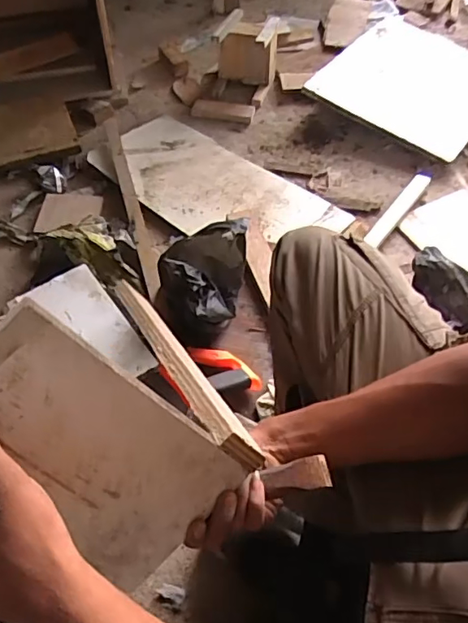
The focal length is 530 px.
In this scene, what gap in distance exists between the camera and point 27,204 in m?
1.10

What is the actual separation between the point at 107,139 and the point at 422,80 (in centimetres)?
81.0

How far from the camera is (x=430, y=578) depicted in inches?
16.14

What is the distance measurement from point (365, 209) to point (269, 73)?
496 mm

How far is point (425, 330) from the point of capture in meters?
0.55

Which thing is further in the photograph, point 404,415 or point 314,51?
point 314,51

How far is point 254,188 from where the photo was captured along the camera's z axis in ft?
3.76

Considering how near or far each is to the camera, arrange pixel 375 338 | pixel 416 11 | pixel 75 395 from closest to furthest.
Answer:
pixel 75 395
pixel 375 338
pixel 416 11

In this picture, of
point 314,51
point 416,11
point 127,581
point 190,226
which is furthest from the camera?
point 416,11

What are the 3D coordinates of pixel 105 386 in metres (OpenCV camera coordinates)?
(-0.088, 0.051, 0.355)

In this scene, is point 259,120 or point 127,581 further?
point 259,120

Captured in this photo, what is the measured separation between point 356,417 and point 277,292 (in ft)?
0.71

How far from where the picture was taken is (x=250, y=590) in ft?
2.12

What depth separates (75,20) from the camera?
1.45 meters

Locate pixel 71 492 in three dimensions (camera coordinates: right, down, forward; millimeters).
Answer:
(-119, 132, 378)

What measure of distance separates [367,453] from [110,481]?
0.23m

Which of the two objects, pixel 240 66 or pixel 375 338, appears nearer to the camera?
pixel 375 338

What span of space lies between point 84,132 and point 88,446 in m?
1.01

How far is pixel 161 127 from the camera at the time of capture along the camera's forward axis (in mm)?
1258

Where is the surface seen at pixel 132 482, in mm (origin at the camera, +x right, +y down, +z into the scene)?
(-78, 131, 401)

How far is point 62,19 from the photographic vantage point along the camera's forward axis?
4.788 feet

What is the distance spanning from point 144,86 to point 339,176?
1.923ft

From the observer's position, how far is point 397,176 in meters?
1.17
